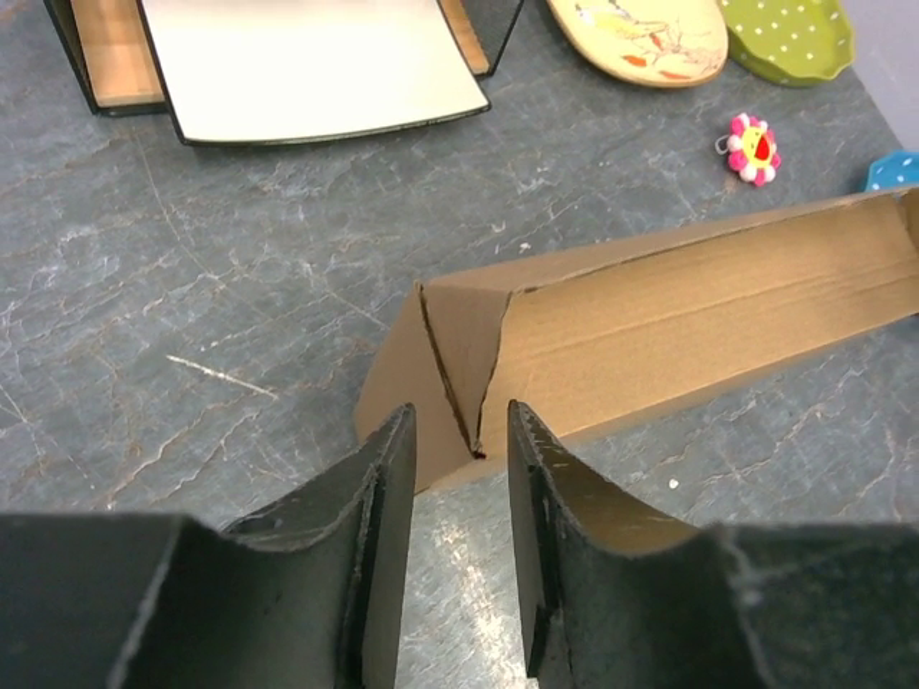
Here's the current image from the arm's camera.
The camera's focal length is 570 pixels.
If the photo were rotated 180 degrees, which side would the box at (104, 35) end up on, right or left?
right
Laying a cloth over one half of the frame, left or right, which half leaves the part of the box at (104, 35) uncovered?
right
